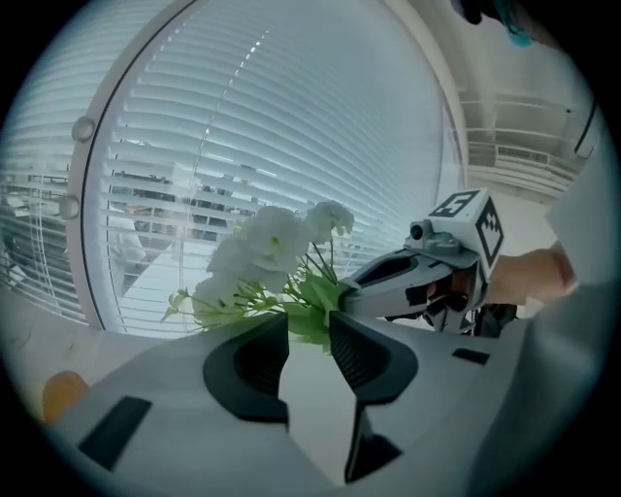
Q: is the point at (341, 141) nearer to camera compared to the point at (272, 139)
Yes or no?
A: no
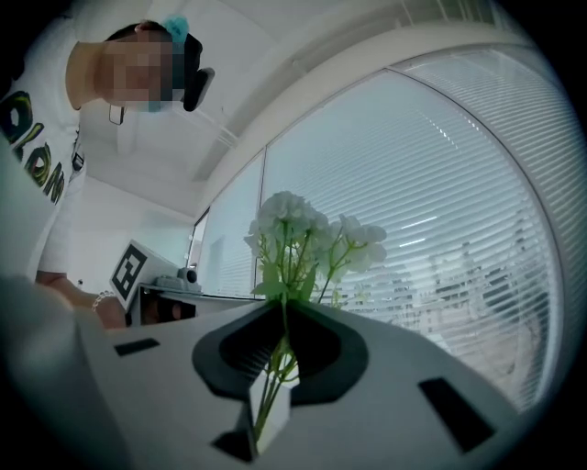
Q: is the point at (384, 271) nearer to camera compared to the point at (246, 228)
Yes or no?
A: yes
